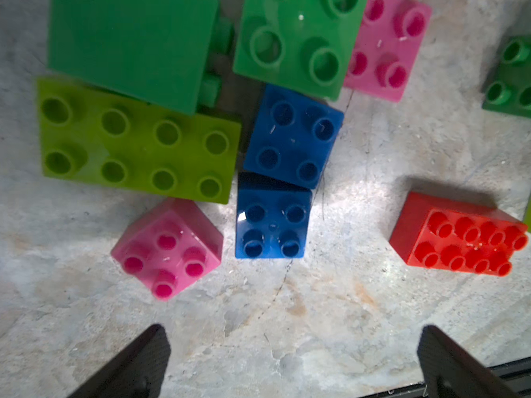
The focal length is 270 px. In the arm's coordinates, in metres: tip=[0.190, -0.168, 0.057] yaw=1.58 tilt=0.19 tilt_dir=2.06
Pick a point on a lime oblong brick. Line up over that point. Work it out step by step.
Lime oblong brick: at (114, 141)
Spot straight below the gripper: (276, 246)
Gap right in the image ≈ -0.056 m
Gap up in the image ≈ 0.062 m
Image right, in the arm's axes = (cos(yaw), sin(yaw)) = (cos(1.58), sin(1.58)) = (-0.009, 1.000)
Image up, in the arm's axes = (-sin(yaw), cos(yaw)) = (-1.000, -0.009)
Move = gap right × image right + gap up × image up = -0.056 × (-0.009, 1.000) + 0.062 × (-1.000, -0.009) = (-0.061, -0.057) m
Target = tip + move = (0.190, -0.168) + (-0.061, -0.057) = (0.129, -0.225) m
Distance to move = √((-0.061)² + (-0.057)²) = 0.083 m
Lined up to begin with (within 0.02 m)? 0.083 ≥ 0.02, so no
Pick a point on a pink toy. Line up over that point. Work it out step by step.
Pink toy: at (396, 19)
Spot straight below the gripper: (276, 246)
Gap right in the image ≈ 0.042 m
Gap up in the image ≈ 0.098 m
Image right, in the arm's axes = (cos(yaw), sin(yaw)) = (cos(1.58), sin(1.58)) = (-0.009, 1.000)
Image up, in the arm's axes = (-sin(yaw), cos(yaw)) = (-1.000, -0.009)
Move = gap right × image right + gap up × image up = 0.042 × (-0.009, 1.000) + 0.098 × (-1.000, -0.009) = (-0.098, 0.041) m
Target = tip + move = (0.190, -0.168) + (-0.098, 0.041) = (0.092, -0.127) m
Distance to move = √((-0.098)² + 0.041²) = 0.106 m
Lined up to begin with (within 0.02 m)? 0.106 ≥ 0.02, so no
